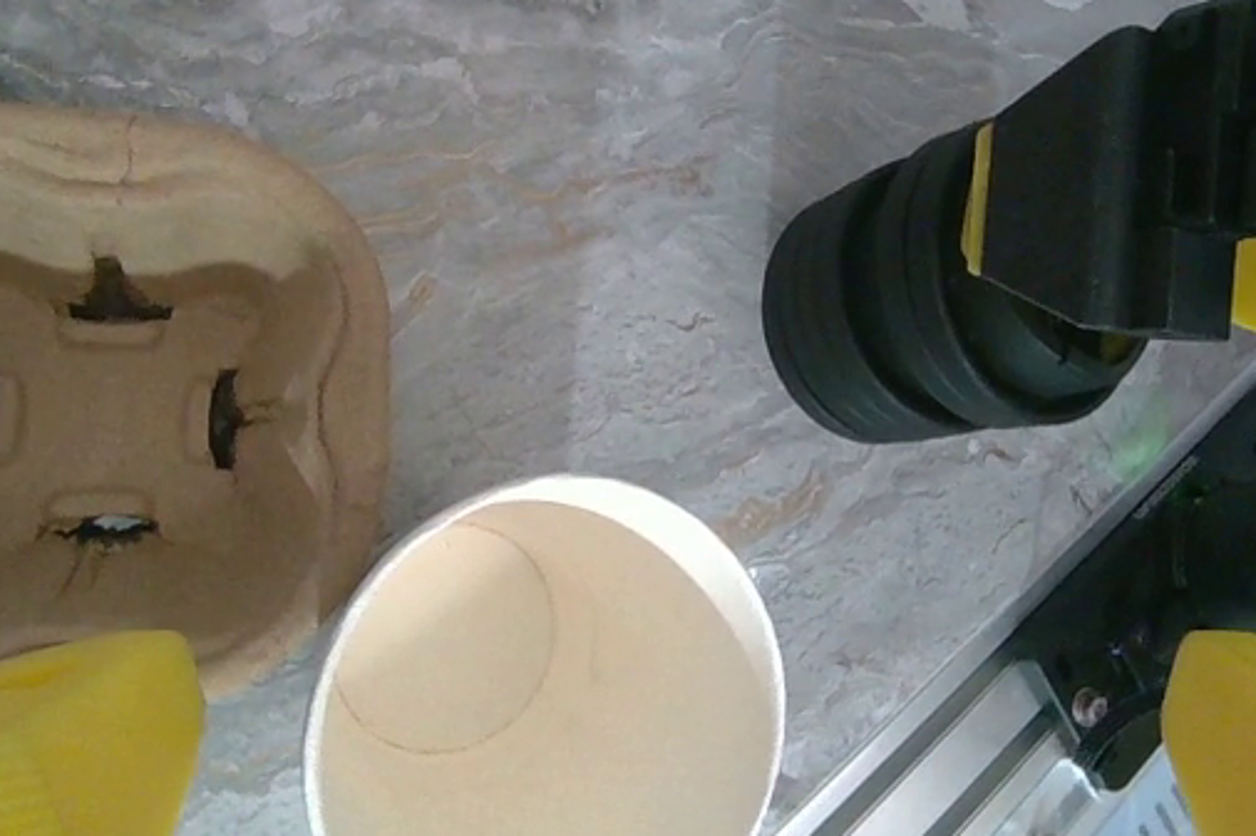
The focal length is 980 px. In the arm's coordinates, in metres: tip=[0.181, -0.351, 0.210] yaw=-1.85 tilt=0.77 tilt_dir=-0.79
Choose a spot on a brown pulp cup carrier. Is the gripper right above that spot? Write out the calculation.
Brown pulp cup carrier: pixel (98, 370)
Going straight down, the gripper lands at: (382, 581)
Error right in the picture ≈ -0.069 m
Error up in the picture ≈ 0.047 m
Picture right, in the arm's axes = (cos(yaw), sin(yaw)) = (cos(-1.85), sin(-1.85)) = (-0.276, -0.961)
Picture up, in the arm's axes = (-sin(yaw), cos(yaw)) = (0.961, -0.276)
Move = error right × picture right + error up × picture up = -0.069 × (-0.276, -0.961) + 0.047 × (0.961, -0.276) = (0.064, 0.053) m
Target = tip + move = (0.181, -0.351) + (0.064, 0.053) = (0.245, -0.298) m
Length of the move = √(0.064² + 0.053²) = 0.083 m
Lined up (within 0.02 m)? 0.083 ≥ 0.02, so no
